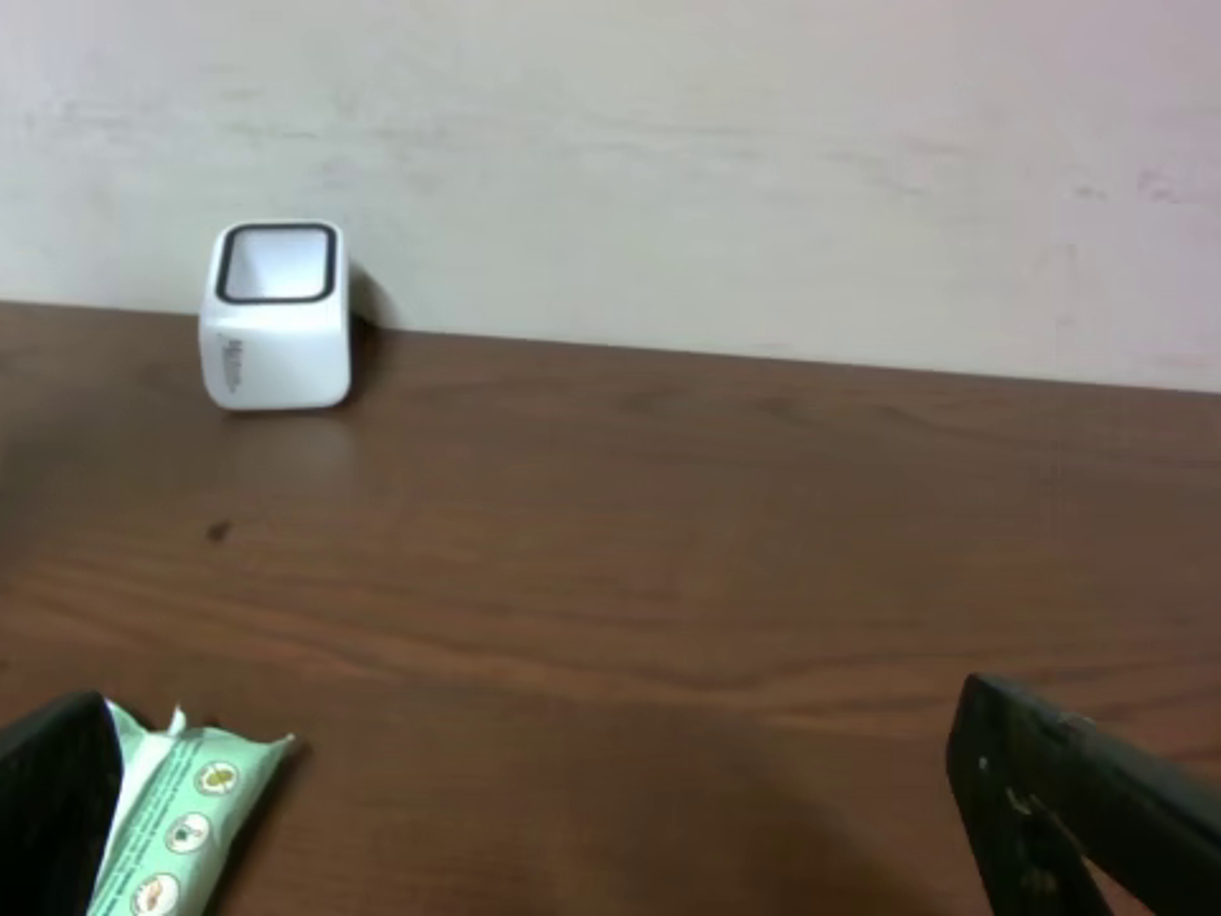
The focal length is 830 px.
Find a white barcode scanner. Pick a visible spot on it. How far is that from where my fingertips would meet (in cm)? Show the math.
Where the fingertips would meet: at (517, 758), depth ≈ 9.5 cm
White barcode scanner: at (275, 316), depth ≈ 48.6 cm
Ahead = object depth - fingertip depth = 48.6 - 9.5 = 39.1 cm
Right of the fingertips ≈ -14.3 cm
Down from the fingertips ≈ -11.6 cm
Distance = √(ahead² + right² + down²) = √(39.1² + (-14.3)² + (-11.6)²) = 43.2 cm
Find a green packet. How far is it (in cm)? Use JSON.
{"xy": [197, 779], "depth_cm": 25.3}
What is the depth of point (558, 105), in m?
0.54
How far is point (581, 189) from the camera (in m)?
0.56
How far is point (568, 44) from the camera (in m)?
0.52
